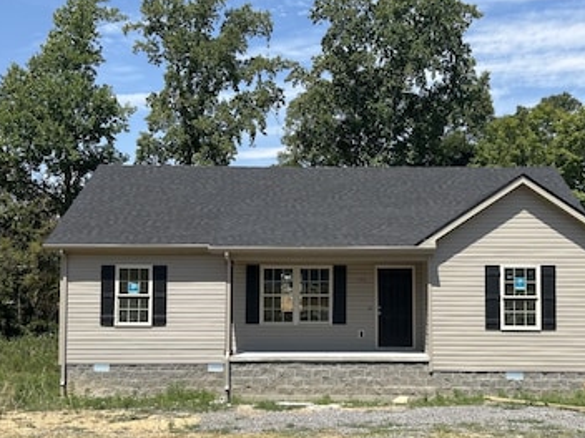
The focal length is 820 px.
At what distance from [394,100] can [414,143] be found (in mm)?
2006

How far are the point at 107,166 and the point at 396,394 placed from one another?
9.56 metres

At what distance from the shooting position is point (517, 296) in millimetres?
16541

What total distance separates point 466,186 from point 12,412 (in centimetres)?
1150

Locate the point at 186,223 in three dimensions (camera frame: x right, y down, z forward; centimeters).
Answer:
(-231, 10, 1808)

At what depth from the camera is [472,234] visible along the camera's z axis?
16.6 m

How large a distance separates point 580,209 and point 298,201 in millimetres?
6432

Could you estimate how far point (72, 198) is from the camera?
101 feet

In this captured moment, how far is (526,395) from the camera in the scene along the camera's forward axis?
15.9 m

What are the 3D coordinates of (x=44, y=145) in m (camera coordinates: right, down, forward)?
(-8.89, -2.64, 29.90)

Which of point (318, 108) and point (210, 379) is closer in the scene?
point (210, 379)

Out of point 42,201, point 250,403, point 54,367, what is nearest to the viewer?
point 250,403

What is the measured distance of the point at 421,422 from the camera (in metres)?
12.5

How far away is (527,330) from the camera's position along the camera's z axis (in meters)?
16.4

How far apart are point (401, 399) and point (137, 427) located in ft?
18.8

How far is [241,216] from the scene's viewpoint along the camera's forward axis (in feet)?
60.8

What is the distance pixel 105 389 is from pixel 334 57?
20.7 m

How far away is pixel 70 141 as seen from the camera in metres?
30.3

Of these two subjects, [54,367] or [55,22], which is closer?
[54,367]

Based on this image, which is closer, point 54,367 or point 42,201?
point 54,367

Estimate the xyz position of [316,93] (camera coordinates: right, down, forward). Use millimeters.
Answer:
(1015, -5197, 34043)

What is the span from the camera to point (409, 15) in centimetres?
3413

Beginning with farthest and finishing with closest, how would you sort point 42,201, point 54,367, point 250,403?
point 42,201 → point 54,367 → point 250,403
